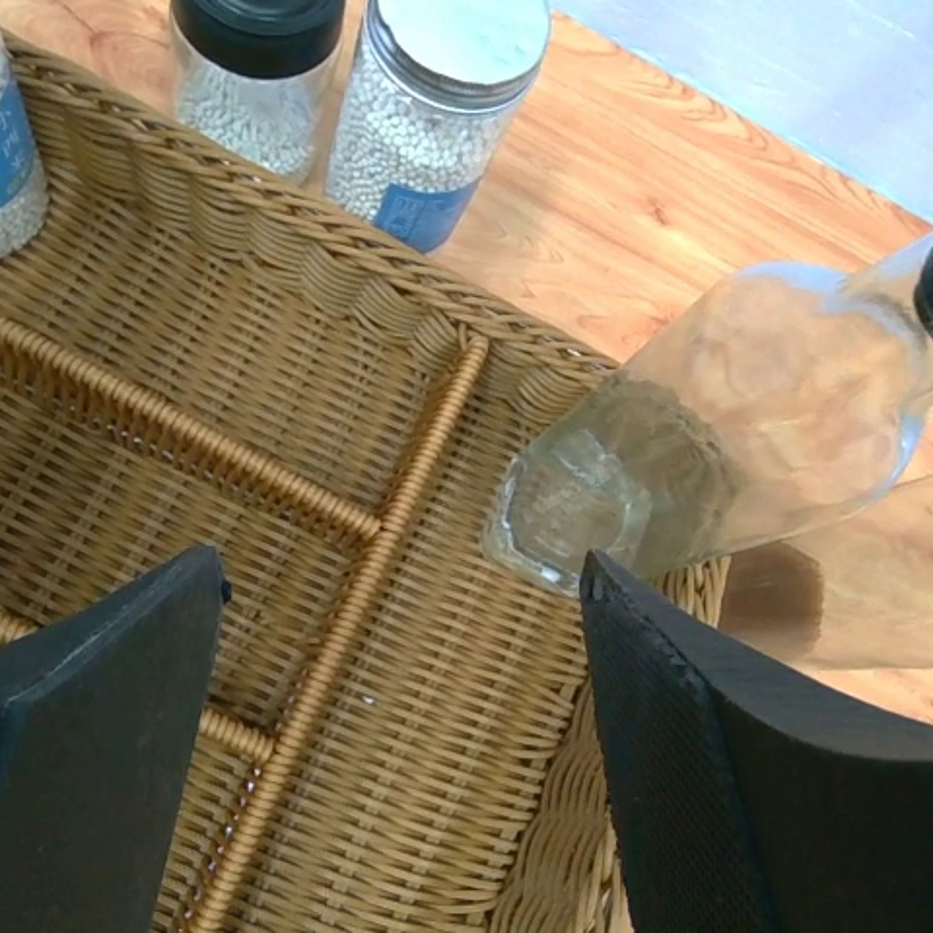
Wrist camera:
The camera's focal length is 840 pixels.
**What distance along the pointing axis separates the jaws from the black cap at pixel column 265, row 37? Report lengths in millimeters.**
216 millimeters.

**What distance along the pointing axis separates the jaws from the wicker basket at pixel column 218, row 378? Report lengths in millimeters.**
174 millimeters.

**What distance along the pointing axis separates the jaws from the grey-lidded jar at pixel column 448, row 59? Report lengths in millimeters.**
173 millimeters.

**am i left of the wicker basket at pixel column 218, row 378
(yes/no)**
No.

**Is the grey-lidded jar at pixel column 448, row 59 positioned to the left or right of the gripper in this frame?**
Right.

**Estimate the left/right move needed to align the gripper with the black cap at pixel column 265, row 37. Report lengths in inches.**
Left: 2.0 inches.

